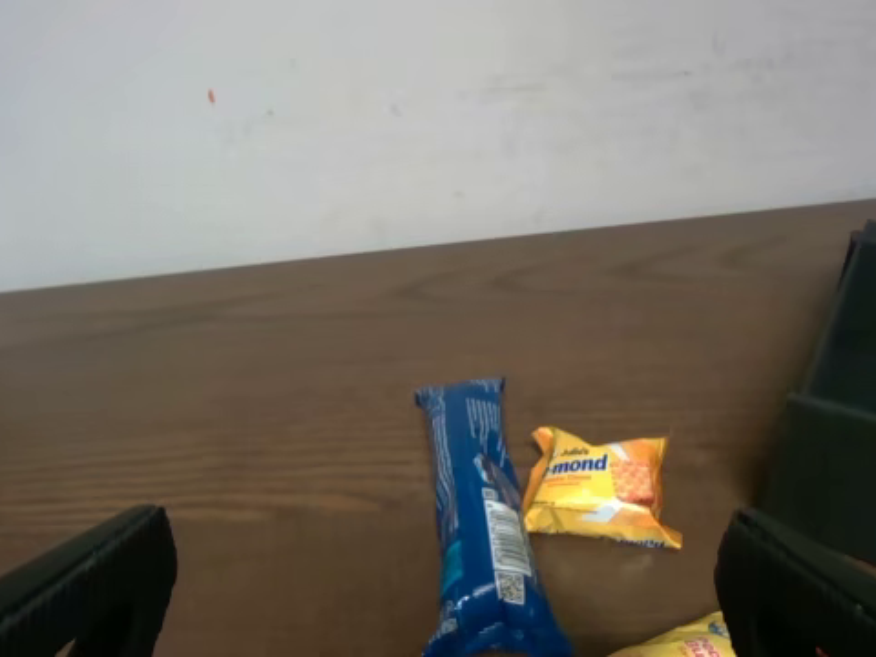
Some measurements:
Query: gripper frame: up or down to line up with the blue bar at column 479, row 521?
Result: down
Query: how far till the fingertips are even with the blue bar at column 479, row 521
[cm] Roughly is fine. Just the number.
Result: 12
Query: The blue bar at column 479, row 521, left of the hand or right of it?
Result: right
